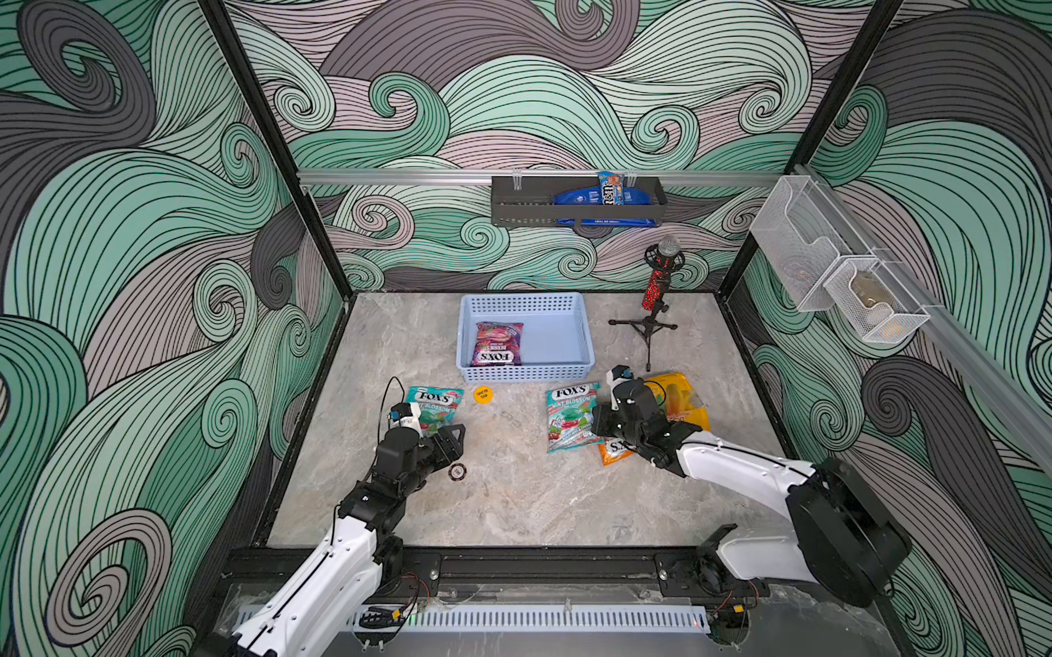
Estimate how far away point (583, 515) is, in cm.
82.2
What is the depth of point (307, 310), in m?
1.060
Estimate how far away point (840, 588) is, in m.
0.433
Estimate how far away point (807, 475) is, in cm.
46.4
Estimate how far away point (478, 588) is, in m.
0.733
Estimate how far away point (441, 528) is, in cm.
80.6
